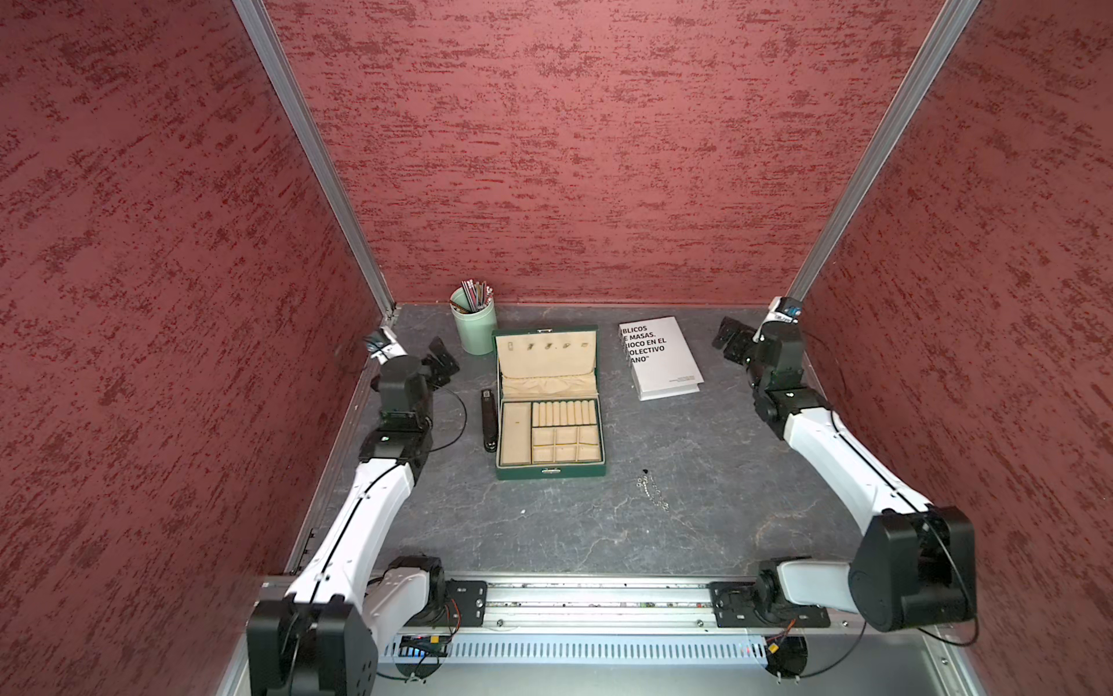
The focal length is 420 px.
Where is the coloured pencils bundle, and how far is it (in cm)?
(478, 294), 105.7 cm
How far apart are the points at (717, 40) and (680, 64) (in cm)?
6.9
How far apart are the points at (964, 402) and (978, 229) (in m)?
0.291
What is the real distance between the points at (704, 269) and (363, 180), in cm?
89.0
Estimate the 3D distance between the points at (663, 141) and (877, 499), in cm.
75.2
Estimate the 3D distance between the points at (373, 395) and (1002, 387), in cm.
122.9
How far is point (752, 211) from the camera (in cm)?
102.8
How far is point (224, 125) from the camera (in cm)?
68.3
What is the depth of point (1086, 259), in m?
0.549
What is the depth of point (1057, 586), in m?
0.581
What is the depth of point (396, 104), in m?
0.840
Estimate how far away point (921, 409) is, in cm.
80.8
